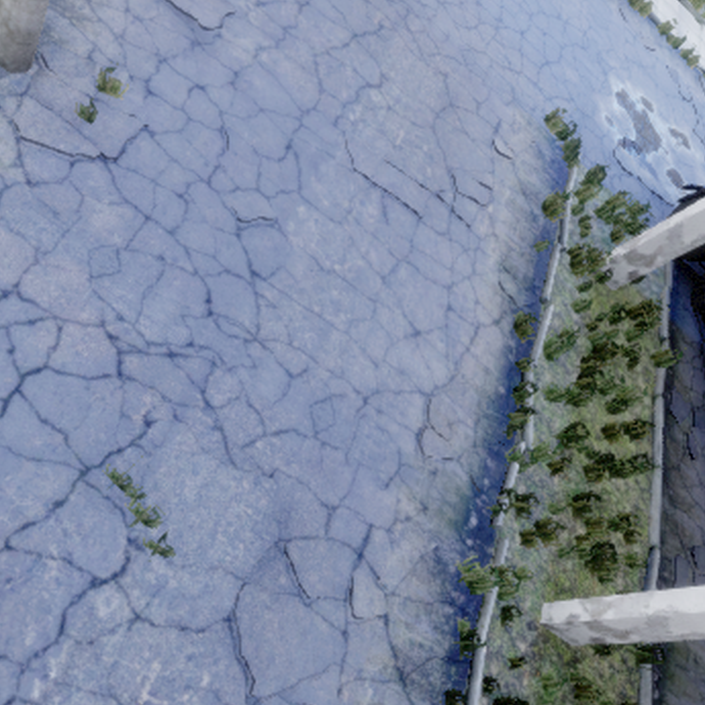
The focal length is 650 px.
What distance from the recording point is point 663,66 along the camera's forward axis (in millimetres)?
19910

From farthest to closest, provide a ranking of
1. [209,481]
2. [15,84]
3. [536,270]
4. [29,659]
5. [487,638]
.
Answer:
[536,270]
[487,638]
[15,84]
[209,481]
[29,659]

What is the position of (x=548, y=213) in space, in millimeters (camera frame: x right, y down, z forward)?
(3510, -2494, 12937)

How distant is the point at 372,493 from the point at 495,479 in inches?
86.8

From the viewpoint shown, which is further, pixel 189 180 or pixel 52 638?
pixel 189 180

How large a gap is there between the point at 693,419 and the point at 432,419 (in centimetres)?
672

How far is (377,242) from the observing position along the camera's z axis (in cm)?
983

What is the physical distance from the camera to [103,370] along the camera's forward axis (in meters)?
6.45

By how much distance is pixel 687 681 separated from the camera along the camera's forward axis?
10007 millimetres

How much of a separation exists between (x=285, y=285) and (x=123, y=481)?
350cm

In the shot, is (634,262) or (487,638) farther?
(634,262)

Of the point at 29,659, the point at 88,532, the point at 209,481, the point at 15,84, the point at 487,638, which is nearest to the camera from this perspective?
the point at 29,659

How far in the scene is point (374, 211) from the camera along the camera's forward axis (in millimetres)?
10085

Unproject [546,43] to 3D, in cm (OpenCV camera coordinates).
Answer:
(420, -684, 1605)

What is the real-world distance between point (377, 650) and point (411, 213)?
650 cm

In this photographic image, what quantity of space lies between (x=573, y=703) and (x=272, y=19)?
34.9 feet

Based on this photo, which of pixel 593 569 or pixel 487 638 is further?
pixel 593 569

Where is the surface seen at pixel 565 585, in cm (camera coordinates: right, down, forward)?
(287, 325, 927)

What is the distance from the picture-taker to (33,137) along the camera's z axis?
274 inches

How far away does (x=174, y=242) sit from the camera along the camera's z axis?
25.1ft

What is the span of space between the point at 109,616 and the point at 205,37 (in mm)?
7826

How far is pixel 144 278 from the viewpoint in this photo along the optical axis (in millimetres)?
7191

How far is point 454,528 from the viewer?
8476 millimetres
